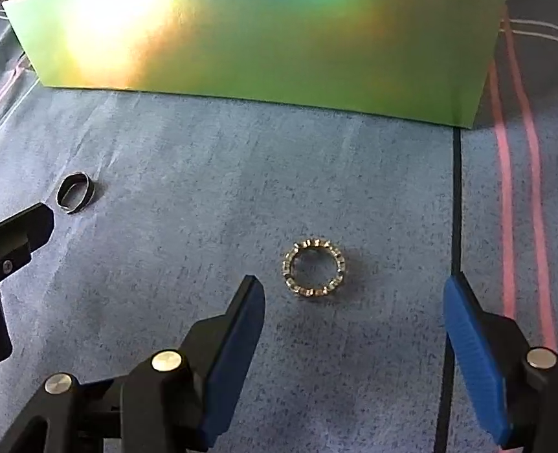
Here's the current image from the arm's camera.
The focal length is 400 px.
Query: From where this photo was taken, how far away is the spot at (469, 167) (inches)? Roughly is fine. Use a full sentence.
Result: The spot at (469, 167) has a depth from the camera of 6 inches.
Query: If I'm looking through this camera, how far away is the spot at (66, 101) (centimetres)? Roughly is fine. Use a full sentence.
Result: Along the camera's viewing axis, the spot at (66, 101) is 23 centimetres out.
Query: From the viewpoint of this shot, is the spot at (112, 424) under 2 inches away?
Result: no
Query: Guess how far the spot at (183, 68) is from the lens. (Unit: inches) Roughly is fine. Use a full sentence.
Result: The estimated depth of the spot at (183, 68) from the camera is 7 inches.
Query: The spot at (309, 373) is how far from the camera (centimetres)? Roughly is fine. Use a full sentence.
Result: The z-distance from the camera to the spot at (309, 373) is 12 centimetres.
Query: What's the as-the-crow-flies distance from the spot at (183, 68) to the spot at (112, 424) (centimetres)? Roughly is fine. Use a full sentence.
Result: A string stretched from the spot at (183, 68) to the spot at (112, 424) would measure 16 centimetres.
